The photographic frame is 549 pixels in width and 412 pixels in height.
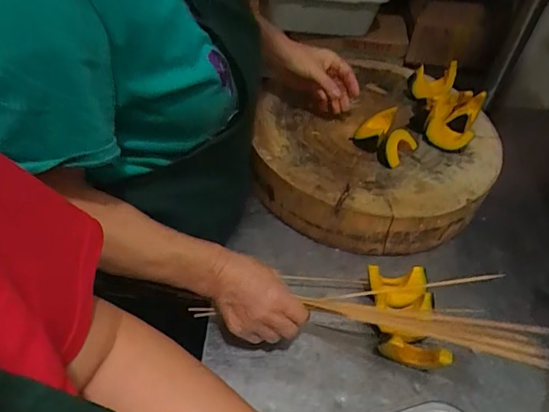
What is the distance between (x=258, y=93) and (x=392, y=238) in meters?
0.329

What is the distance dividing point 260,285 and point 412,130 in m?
0.391

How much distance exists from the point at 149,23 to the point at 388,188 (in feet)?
1.264

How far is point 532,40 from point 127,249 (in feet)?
4.054

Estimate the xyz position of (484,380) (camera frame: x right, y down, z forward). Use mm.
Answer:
(253, 211, 546)

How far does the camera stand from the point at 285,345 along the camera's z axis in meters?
0.565

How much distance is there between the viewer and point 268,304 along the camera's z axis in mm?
487

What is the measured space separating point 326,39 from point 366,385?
1.061m

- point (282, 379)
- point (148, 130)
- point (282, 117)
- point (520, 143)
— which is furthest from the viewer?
point (520, 143)

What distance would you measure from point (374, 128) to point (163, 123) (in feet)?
1.190

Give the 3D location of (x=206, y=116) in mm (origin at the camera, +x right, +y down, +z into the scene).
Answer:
(-73, -96, 486)

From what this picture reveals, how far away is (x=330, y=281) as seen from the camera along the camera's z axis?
0.614 m

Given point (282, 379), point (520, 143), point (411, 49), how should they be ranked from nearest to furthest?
point (282, 379), point (520, 143), point (411, 49)

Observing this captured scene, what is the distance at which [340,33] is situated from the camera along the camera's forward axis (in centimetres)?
137.8

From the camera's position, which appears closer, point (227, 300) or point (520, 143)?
point (227, 300)

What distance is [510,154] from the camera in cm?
108.5

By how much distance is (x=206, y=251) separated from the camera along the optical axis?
497 millimetres

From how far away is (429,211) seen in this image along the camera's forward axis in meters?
0.611

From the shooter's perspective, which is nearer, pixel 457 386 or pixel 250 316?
pixel 250 316

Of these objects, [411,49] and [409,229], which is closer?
[409,229]

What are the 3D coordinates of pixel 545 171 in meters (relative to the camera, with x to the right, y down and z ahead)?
(0.612, -0.077, 1.024)

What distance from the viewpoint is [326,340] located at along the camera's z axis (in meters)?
0.571

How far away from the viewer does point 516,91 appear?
1.361 meters
